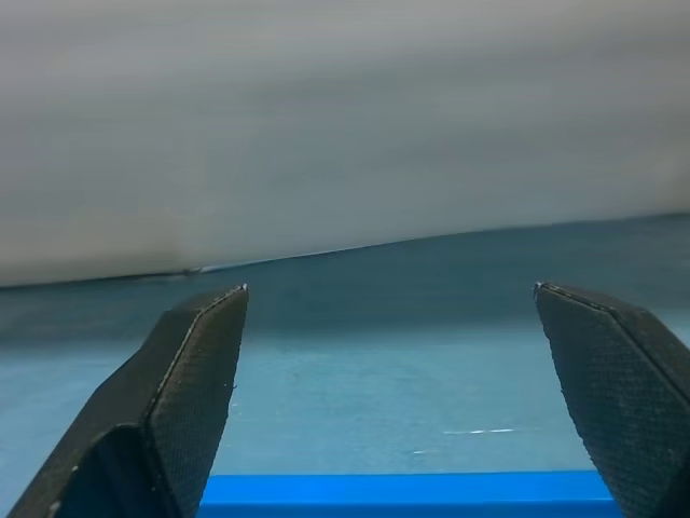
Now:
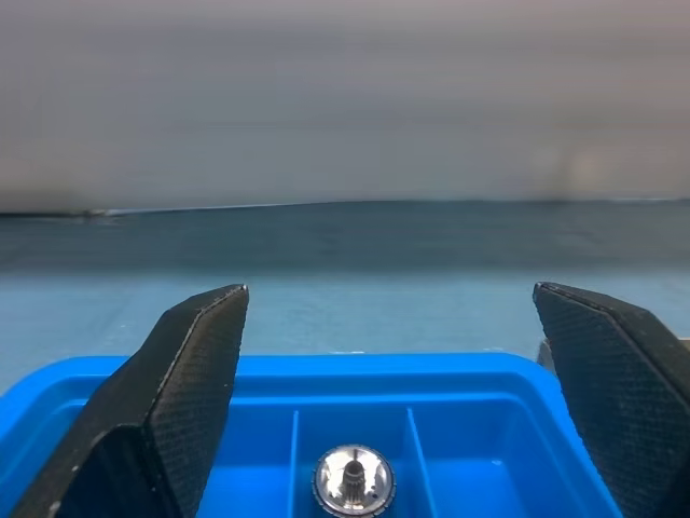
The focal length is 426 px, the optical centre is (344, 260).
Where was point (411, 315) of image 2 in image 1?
[529, 380]
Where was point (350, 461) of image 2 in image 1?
out of view
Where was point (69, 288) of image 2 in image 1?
hidden
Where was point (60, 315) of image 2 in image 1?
hidden
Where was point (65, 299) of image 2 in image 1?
hidden
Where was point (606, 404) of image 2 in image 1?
on the gripper
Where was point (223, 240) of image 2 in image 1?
[316, 292]
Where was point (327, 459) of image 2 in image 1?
out of view
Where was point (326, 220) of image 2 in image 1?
[417, 261]
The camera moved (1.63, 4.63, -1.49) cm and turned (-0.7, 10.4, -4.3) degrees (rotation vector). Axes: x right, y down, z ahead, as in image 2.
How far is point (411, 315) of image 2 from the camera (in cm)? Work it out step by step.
Match in image 1: (529, 380)
Lens distortion: small
Corrected for the turn = (529, 380) rotated by (0.7, -10.4, 4.3) degrees = (434, 378)
Parallax in y = 378 - 315 = 63 px
Pixels from centre = 378 - 260 = 118 px
Depth = (focal length * move down - pixels from centre * move ahead) / parallax = (426 * 4.63 - 118 * (-1.49)) / 63 = (1972.38 - (-175.82)) / 63 = 2148.2 / 63 = 34.1 cm
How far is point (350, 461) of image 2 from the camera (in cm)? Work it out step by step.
Match in image 1: out of view, so can't triangulate
Estimated depth ~ 17.2 cm
